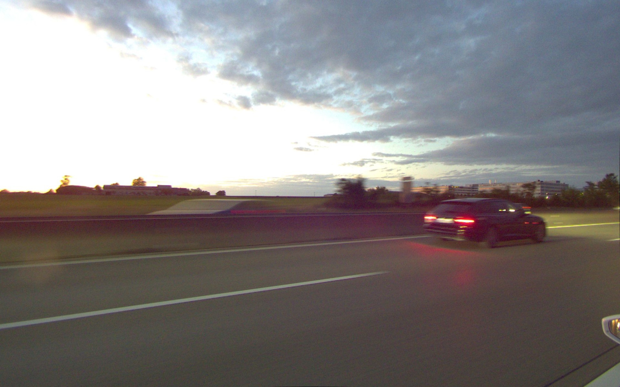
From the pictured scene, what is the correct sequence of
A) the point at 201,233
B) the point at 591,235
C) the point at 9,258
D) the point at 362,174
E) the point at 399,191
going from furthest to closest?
the point at 399,191, the point at 362,174, the point at 591,235, the point at 201,233, the point at 9,258

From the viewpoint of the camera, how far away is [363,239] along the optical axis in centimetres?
1092

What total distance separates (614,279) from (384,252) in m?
4.49

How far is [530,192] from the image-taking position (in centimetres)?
6612

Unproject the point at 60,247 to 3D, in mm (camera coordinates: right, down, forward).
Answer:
(-5587, 1096, 7056)

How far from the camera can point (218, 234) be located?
29.0 feet

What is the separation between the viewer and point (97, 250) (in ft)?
23.9

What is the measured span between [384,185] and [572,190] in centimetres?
5889

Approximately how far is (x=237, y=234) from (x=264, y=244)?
827mm

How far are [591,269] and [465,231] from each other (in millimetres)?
2666

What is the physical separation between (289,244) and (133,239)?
413 centimetres

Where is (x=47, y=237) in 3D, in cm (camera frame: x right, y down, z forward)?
(-581, 87, 698)

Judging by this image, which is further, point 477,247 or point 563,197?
point 563,197

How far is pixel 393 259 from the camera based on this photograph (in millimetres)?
7474

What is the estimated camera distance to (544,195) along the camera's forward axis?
67109mm

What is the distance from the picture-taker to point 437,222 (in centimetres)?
824

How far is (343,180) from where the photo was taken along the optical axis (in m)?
41.3

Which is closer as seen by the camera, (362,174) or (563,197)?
(362,174)

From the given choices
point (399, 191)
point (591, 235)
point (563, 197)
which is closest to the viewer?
point (591, 235)

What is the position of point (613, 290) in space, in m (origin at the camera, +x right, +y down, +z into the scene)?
(5.06, 1.52, 5.35)

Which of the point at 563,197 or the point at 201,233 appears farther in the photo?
the point at 563,197

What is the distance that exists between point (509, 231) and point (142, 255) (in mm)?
10613

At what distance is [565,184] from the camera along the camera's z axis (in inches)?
2953
